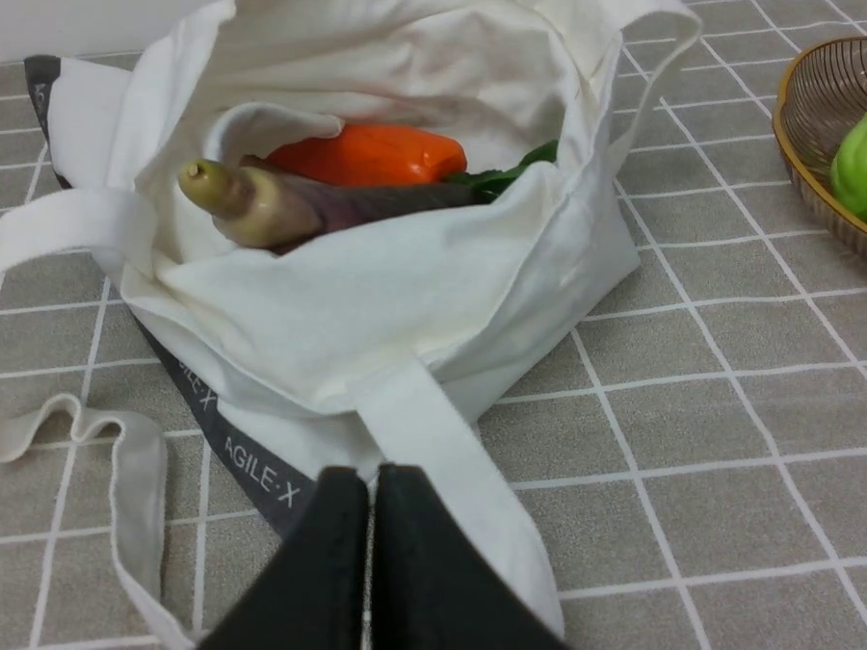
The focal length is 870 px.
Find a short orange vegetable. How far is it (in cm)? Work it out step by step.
Position in the image: (380, 155)
Edge pixels: (269, 155), (464, 155)
Apparent size = 464 − 269 = 195 px
True size ≈ 8.6 cm
Depth = focal length × true size ÷ apparent size = 870 × 8.6 ÷ 195 = 38.4 cm
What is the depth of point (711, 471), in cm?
28.7
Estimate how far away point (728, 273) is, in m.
0.360
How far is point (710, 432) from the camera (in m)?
0.300
